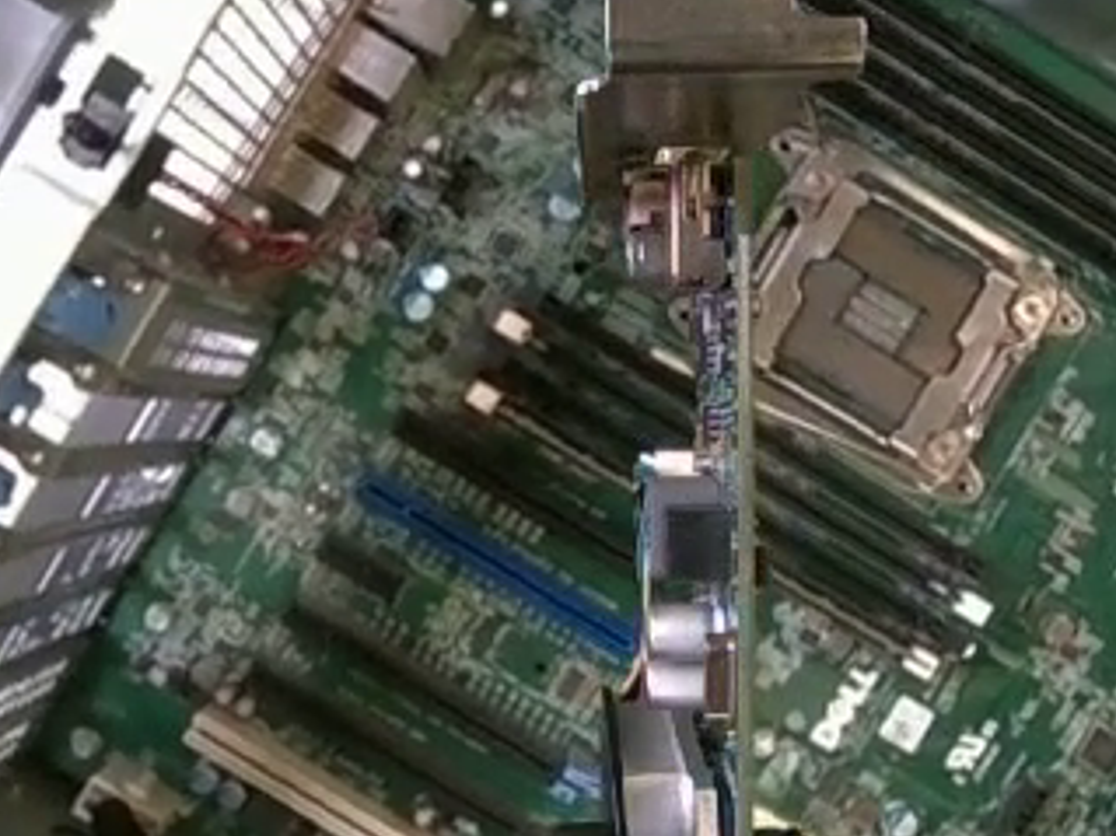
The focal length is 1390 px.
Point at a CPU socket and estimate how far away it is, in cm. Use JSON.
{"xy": [900, 309], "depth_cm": 38.9}
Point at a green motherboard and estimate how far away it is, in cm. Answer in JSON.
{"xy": [379, 606], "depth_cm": 39.1}
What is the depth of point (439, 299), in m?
0.389
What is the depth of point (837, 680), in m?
0.393
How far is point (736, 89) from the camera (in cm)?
15.1
